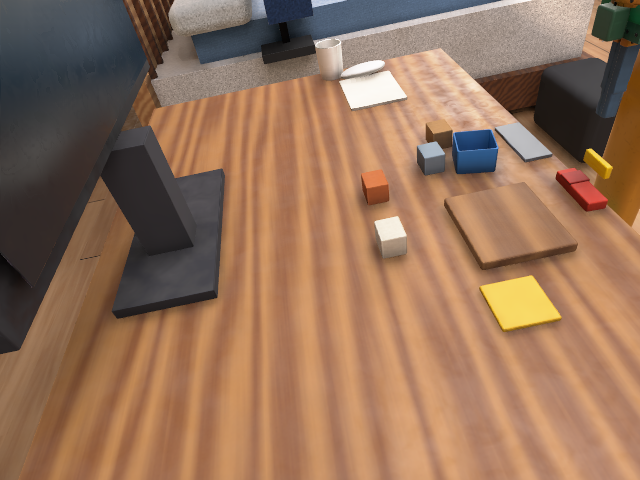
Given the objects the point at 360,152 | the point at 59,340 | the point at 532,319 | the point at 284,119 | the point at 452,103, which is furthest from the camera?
the point at 59,340

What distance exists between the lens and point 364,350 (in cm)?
55.5

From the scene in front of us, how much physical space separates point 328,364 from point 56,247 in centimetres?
33.5

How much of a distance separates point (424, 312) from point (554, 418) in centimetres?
19.0

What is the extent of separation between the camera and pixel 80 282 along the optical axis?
1.878 meters

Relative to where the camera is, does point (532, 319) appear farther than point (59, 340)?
No

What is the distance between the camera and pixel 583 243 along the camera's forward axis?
628 millimetres

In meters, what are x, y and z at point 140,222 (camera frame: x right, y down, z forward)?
(-0.286, -0.028, 0.684)

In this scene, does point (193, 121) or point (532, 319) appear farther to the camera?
point (193, 121)

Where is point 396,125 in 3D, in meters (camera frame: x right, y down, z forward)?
(0.172, -0.258, 0.966)

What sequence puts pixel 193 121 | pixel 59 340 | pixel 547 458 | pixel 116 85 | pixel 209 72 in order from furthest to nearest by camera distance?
pixel 209 72, pixel 59 340, pixel 193 121, pixel 116 85, pixel 547 458

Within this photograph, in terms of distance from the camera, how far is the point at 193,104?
1.237m

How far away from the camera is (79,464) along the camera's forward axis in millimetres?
504

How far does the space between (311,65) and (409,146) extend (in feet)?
4.323

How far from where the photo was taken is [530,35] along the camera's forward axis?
2.073 meters

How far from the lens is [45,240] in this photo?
39.1 cm

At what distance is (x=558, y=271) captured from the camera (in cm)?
59.9

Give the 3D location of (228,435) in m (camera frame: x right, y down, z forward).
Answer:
(-0.107, 0.228, 0.501)

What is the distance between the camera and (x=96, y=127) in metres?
0.534

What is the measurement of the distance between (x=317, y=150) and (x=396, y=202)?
25.9 centimetres

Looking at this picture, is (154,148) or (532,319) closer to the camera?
(532,319)

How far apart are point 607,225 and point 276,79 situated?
1.713 m

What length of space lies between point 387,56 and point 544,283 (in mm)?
1734
